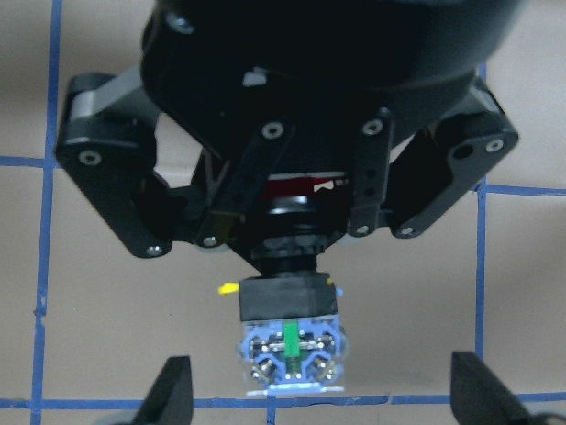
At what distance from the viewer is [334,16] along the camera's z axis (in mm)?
66

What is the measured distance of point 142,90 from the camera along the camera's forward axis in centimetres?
11.1

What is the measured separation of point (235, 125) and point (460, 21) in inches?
2.41

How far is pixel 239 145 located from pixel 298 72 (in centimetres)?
4.4

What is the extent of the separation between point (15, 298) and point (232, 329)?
0.223 metres

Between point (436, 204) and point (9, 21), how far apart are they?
490mm

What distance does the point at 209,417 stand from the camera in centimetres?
45.3

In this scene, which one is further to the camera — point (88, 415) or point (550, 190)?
point (550, 190)

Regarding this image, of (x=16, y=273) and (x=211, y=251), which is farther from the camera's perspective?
(x=16, y=273)

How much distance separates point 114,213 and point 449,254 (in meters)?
0.431

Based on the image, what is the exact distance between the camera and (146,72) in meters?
0.101

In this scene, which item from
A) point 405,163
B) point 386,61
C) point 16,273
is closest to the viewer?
point 386,61

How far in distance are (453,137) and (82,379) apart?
0.449m

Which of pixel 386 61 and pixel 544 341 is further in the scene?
pixel 544 341

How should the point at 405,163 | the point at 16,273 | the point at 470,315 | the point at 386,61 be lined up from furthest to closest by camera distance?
the point at 470,315 > the point at 16,273 > the point at 405,163 > the point at 386,61

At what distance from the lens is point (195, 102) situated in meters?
0.106

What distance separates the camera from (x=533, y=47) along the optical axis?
0.502 m

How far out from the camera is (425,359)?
479 millimetres

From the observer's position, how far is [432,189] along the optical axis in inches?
5.89

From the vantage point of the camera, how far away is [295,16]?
0.221ft

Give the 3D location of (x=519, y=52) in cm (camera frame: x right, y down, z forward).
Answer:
(28.4, -19.2, 50.0)

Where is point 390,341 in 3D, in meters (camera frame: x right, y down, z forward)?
(0.120, 0.144, 0.475)

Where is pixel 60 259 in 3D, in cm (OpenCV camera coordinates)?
(-23.0, 4.8, 44.2)
